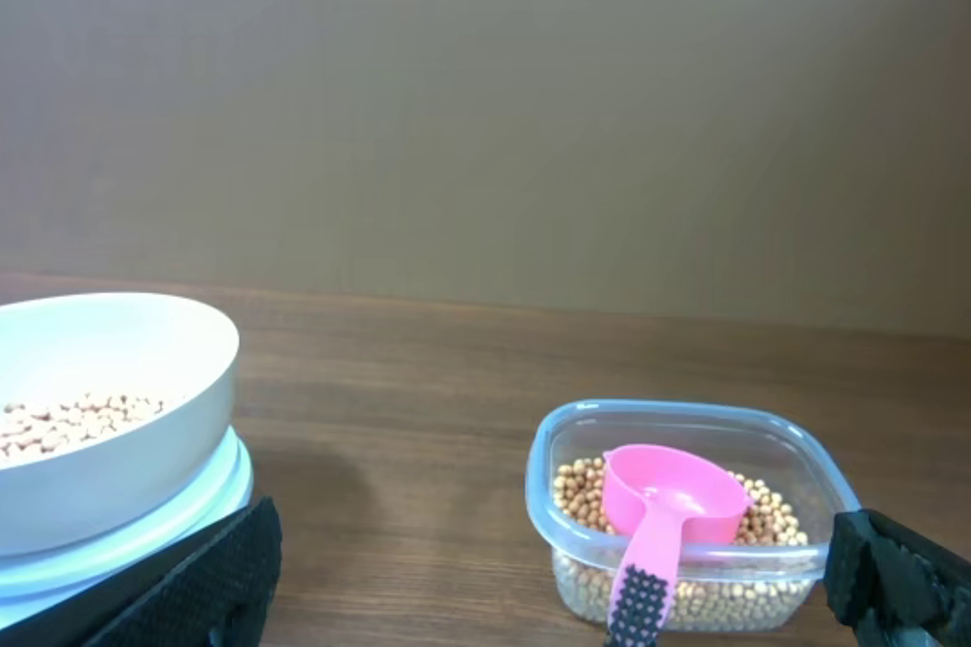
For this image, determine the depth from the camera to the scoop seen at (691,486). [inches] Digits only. 12.6
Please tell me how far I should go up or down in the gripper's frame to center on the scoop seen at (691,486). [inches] down 5.6
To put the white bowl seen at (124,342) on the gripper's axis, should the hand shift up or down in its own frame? down
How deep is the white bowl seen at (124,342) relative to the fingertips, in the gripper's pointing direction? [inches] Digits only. 9.5
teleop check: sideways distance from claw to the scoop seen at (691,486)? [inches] right 2.7
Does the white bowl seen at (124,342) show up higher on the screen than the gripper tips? yes
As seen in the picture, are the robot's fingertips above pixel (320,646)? yes
